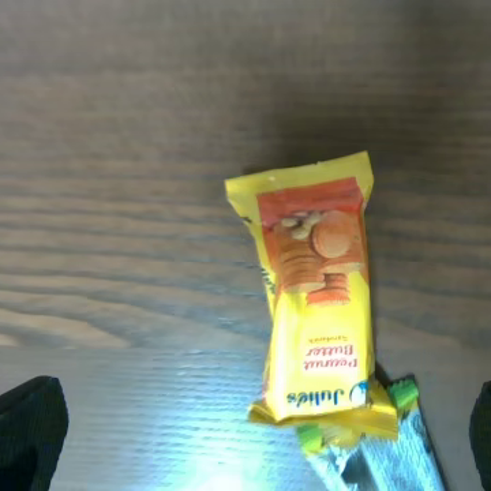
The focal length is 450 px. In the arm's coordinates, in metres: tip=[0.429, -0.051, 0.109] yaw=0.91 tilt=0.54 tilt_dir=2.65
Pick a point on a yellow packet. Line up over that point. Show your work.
Yellow packet: pixel (299, 203)
Going straight down, the gripper lands at: (283, 343)
Gap right in the image ≈ 0.007 m
Gap up in the image ≈ 0.058 m
Image right, in the arm's axes = (cos(yaw), sin(yaw)) = (cos(0.91), sin(0.91)) = (0.614, 0.790)
Image up, in the arm's axes = (-sin(yaw), cos(yaw)) = (-0.790, 0.614)
Move = gap right * image right + gap up * image up = 0.007 * (0.614, 0.790) + 0.058 * (-0.790, 0.614) = (-0.042, 0.041) m
New position = tip + move = (0.429, -0.051) + (-0.042, 0.041) = (0.387, -0.010) m
Length of the move = sqrt((-0.042)^2 + 0.041^2) = 0.059 m
Lined up before the move (within 0.02 m)? 0.059 >= 0.02, so no
